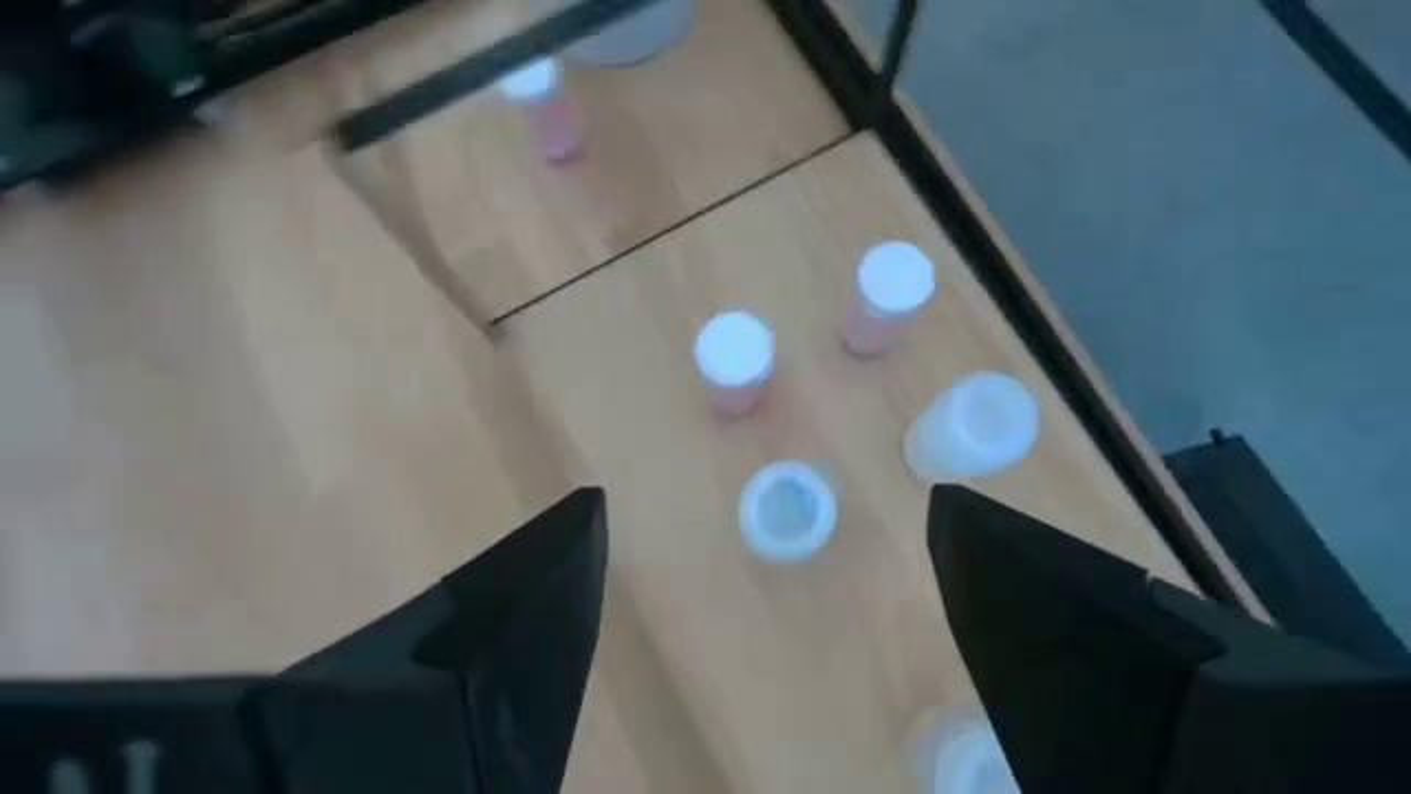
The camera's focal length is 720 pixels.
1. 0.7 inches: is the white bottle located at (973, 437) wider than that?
Yes
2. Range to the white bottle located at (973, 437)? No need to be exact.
Roughly 24 centimetres from the viewpoint.
